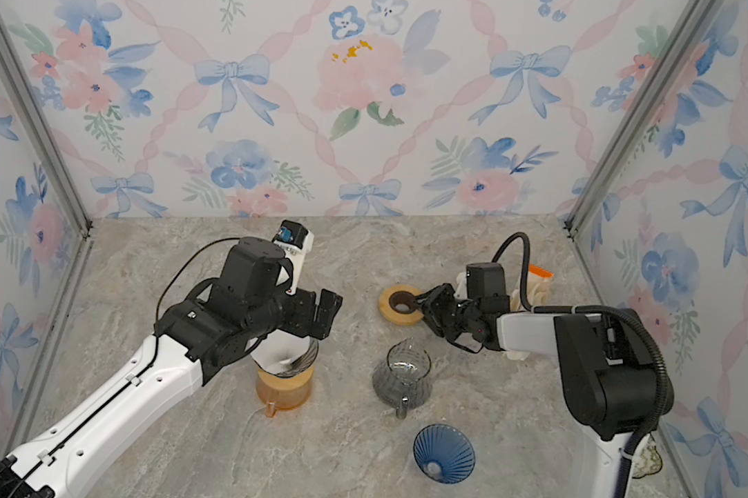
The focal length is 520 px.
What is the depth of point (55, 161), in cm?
109.7
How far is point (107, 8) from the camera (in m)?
0.88
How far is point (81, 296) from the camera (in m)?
1.10
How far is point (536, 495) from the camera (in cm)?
84.4
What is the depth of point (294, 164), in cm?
114.6
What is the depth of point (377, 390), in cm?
94.1
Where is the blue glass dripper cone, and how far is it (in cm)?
(444, 455), 84.7 cm
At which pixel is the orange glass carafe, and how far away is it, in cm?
(275, 393), 87.9 cm
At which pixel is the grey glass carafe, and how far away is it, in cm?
(403, 382), 88.1 cm
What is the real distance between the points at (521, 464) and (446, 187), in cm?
62.1
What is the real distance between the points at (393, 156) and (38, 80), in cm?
72.7
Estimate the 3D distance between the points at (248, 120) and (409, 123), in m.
0.33
